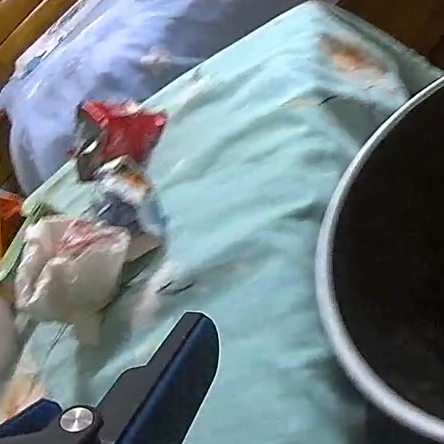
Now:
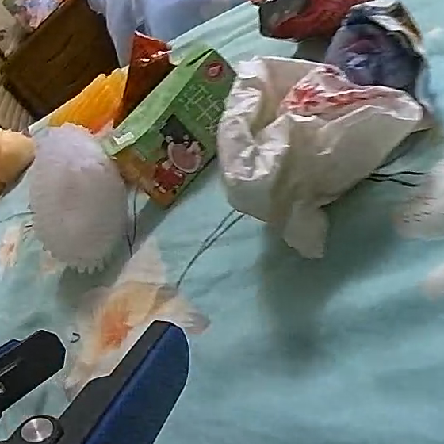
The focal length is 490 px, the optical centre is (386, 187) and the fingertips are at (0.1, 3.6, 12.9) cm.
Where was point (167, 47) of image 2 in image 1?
[20, 202]
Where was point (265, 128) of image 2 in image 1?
[42, 269]
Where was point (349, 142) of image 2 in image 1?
[85, 272]
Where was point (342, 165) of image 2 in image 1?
[90, 286]
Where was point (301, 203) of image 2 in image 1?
[80, 312]
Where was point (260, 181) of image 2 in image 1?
[36, 305]
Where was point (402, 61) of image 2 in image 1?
[124, 206]
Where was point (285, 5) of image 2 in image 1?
[94, 155]
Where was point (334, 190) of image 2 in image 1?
[99, 300]
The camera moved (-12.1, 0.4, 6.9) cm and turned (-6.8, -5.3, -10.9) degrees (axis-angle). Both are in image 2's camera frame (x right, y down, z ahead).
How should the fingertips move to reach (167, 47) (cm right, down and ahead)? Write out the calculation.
Same point in image 1: (20, 202)
Lens distortion: too large to triangulate
Depth: about 24.9 cm
Right of the camera: about -12.3 cm
Down from the camera: about -7.9 cm
From the fingertips = (right, down, depth) - fingertips = (-12.3, -7.9, 24.9) - (0.1, 3.6, 12.9) = (-12.4, -11.5, 12.0) cm
Between the fingers? no
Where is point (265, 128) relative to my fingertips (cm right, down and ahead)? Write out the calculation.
Same point in image 1: (42, 269)
Lens distortion: too large to triangulate
Depth: about 15.8 cm
Right of the camera = (x - centre x) * depth / focal length = (265 - 386) * 15.8 / 490 = -3.9 cm
Down from the camera = (y - centre y) * depth / focal length = (128 - 187) * 15.8 / 490 = -1.9 cm
From the fingertips = (right, down, depth) - fingertips = (-3.9, -1.9, 15.8) - (0.1, 3.6, 12.9) = (-4.0, -5.5, 2.9) cm
Between the fingers? no
